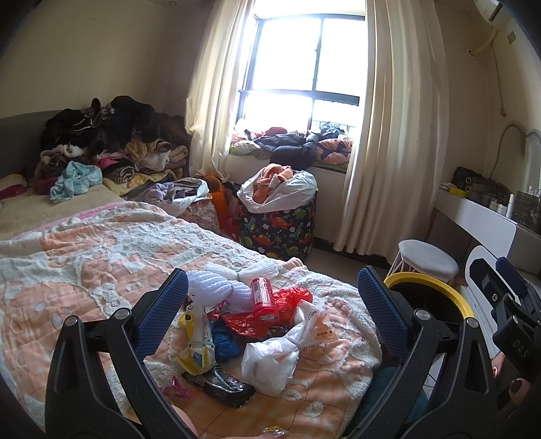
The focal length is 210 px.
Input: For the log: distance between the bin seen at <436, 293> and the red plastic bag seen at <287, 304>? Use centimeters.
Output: Approx. 44.7 cm
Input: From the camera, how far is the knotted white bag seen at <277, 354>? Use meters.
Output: Approx. 0.182 m
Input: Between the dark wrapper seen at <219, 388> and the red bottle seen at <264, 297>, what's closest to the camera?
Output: The dark wrapper
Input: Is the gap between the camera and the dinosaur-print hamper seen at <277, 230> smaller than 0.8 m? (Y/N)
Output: N
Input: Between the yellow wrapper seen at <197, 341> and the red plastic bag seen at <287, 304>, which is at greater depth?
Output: The red plastic bag
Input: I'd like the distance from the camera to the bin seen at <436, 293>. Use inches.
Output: Approx. 15.8 in
